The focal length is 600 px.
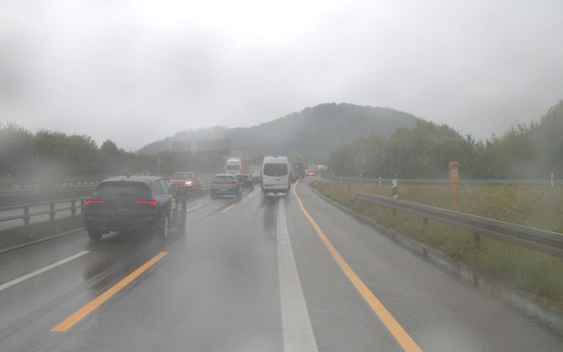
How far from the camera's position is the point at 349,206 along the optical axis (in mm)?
29568

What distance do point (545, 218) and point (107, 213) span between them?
515 inches

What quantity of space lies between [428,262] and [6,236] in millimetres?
7960

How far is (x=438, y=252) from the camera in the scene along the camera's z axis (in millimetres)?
12671

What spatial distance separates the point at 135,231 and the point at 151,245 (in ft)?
1.49

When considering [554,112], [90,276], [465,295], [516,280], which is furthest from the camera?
[554,112]

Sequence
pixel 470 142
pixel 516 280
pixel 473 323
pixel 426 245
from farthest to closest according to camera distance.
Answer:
pixel 470 142
pixel 426 245
pixel 516 280
pixel 473 323

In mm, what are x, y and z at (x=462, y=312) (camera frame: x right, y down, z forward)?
(2042, 1471, 6826)

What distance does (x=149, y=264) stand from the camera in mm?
10479

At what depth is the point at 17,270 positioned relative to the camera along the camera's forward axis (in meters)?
11.6

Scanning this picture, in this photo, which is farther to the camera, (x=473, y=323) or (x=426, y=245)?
(x=426, y=245)

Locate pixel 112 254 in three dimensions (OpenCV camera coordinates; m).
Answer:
(-3.47, 1.53, 12.40)

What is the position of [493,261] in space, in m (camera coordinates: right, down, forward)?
(3.32, 1.28, 9.44)

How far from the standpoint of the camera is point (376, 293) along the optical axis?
783cm

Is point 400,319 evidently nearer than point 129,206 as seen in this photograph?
Yes

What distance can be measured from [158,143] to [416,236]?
6692mm

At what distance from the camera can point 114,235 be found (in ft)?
41.5

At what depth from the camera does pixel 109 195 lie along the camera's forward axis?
12706 millimetres

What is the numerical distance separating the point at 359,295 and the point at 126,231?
260 inches

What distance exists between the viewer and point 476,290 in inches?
318

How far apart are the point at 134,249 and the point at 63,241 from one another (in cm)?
150

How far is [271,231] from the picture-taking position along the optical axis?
129 feet
